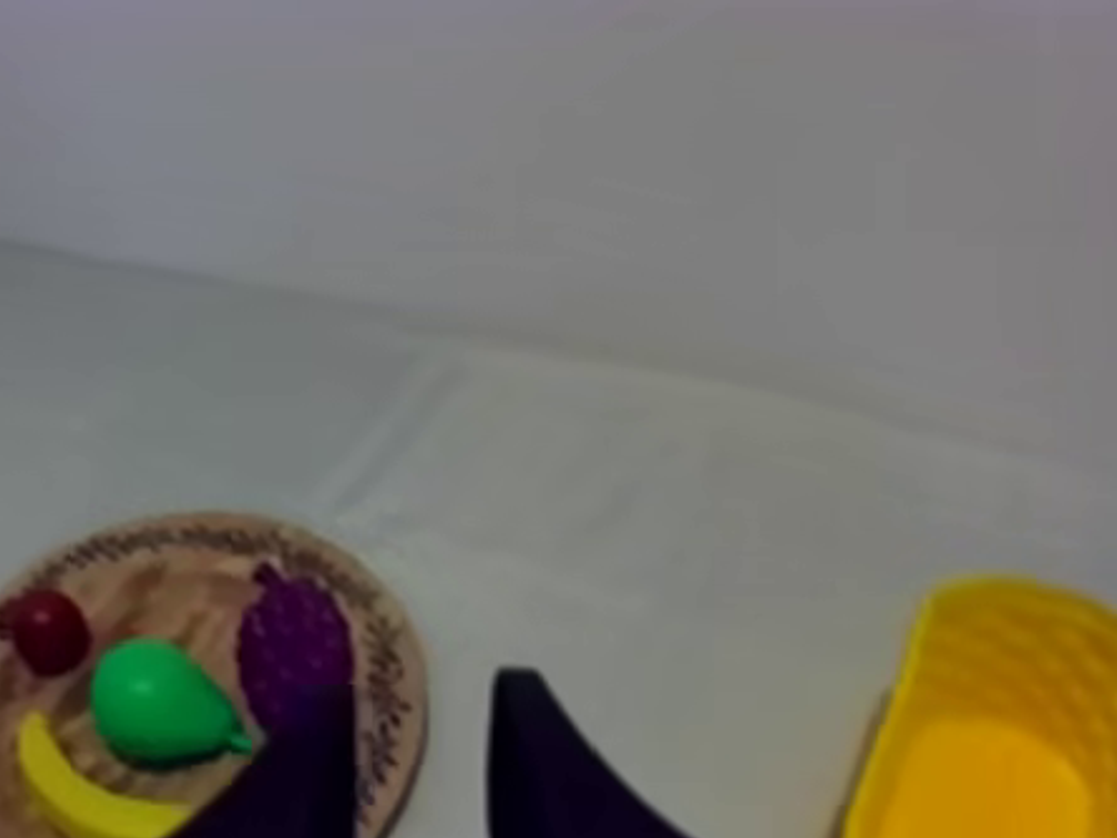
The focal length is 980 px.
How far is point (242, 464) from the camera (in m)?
0.673
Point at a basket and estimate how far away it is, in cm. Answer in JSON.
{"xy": [1027, 829], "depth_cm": 44.2}
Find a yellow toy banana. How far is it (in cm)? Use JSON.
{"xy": [111, 824], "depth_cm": 43.6}
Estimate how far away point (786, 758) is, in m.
0.492
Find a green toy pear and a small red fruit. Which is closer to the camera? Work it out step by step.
Green toy pear: at (164, 718), depth ≈ 47.9 cm
Small red fruit: at (41, 620), depth ≈ 52.8 cm
Comparison: 47.9 < 52.8
Closer: green toy pear
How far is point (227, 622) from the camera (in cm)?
57.2
